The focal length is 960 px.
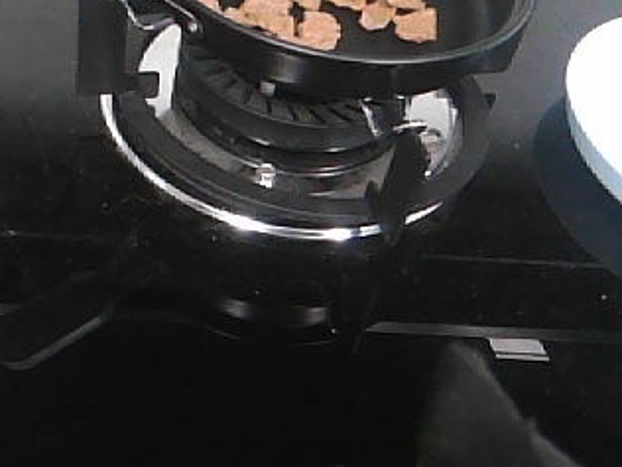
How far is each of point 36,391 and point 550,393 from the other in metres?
0.189

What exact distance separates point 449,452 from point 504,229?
12.80 inches

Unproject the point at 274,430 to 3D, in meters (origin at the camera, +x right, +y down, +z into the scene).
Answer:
(-0.013, 0.069, 0.336)

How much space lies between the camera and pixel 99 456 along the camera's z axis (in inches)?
12.43

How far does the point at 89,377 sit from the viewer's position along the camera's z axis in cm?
33.6

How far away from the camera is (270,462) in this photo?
327mm

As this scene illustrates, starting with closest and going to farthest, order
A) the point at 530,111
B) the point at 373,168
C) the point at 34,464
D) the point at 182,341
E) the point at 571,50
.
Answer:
1. the point at 34,464
2. the point at 182,341
3. the point at 373,168
4. the point at 530,111
5. the point at 571,50

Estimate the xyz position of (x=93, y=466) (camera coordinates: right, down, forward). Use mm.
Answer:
(-72, 77, 313)

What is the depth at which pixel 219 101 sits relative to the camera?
0.403m

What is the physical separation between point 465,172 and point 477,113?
46mm

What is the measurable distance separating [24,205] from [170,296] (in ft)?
0.245

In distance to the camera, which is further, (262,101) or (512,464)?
(262,101)

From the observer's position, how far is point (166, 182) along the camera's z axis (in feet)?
1.318

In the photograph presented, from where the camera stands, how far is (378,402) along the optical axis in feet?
1.157

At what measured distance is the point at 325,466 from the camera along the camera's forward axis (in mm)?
331

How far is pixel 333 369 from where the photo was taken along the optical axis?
0.359 meters

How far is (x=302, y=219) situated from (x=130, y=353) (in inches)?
3.58

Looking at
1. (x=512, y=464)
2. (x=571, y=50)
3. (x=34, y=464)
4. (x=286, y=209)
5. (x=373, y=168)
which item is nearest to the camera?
(x=512, y=464)

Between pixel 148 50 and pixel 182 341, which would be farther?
pixel 148 50

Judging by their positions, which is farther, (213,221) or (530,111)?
(530,111)

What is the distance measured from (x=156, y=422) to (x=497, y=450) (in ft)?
0.791

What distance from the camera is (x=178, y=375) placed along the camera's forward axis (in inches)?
13.52

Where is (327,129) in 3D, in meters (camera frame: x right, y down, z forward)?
(0.007, -0.043, 0.402)
